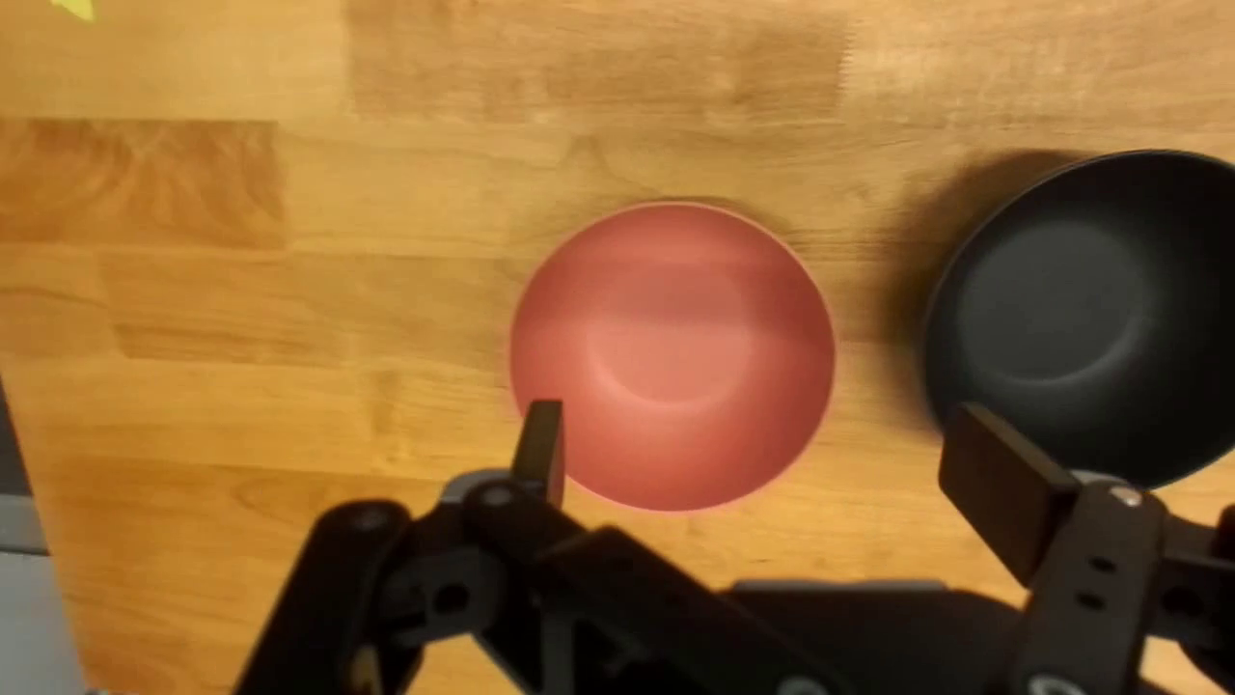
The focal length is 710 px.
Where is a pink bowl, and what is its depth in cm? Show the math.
Position in the image: (672, 351)
Edges: (582, 231), (768, 483)
Apparent size = sqrt((768 - 582)^2 + (483 - 231)^2) = 313 px
True size: about 17.7 cm
Distance = focal length * true size / apparent size = 710 * 17.7 / 313 = 40.2 cm
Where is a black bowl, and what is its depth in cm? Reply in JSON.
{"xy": [1056, 298], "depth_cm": 39.5}
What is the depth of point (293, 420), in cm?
47.9
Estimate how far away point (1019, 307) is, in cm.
39.9
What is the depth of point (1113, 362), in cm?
40.2
